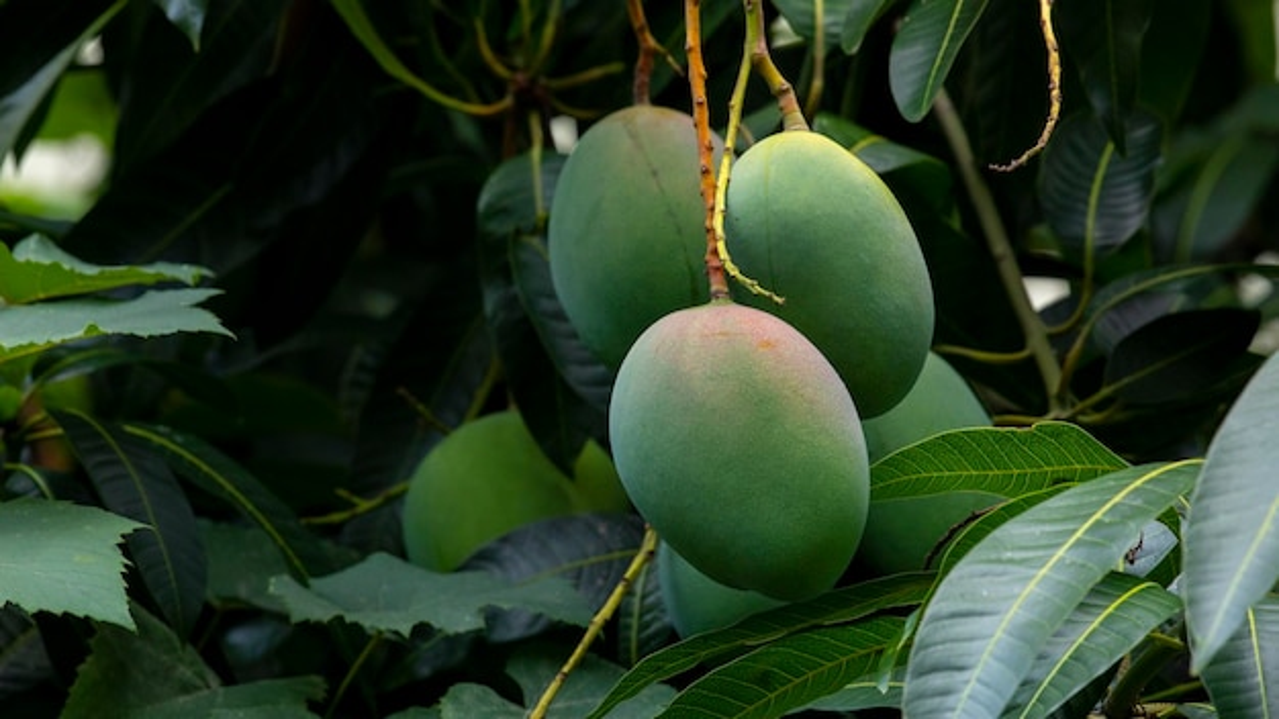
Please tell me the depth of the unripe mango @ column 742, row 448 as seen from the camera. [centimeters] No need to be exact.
I'd say 90 cm.

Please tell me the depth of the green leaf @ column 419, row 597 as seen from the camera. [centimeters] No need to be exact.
I'd say 114 cm.

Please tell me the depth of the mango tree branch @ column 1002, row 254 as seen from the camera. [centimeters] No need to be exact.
I'd say 131 cm.

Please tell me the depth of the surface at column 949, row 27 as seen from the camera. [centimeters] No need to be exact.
I'd say 105 cm.

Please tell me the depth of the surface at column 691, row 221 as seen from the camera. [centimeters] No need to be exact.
I'd say 103 cm.

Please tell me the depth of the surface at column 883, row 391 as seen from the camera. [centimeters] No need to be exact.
I'd say 98 cm.

